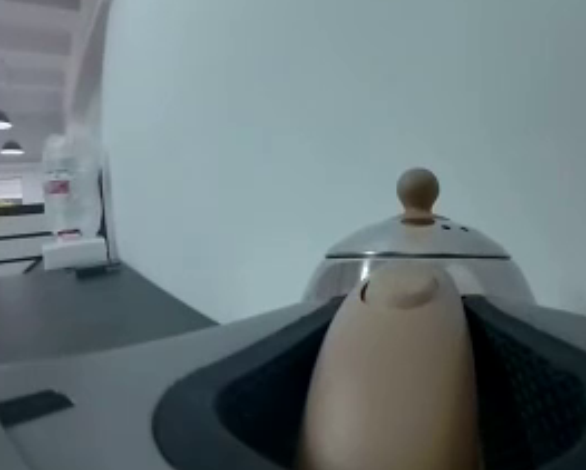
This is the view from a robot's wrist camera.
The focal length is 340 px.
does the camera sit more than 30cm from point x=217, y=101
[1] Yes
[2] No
1
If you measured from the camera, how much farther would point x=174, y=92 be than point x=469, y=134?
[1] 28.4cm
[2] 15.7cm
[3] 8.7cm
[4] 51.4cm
4
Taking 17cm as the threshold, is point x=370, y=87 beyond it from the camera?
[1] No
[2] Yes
2
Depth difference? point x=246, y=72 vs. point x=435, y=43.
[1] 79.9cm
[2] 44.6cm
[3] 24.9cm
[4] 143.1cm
3
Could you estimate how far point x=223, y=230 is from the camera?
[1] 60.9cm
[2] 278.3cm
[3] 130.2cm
1
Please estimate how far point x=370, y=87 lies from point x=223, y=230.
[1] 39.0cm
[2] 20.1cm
1
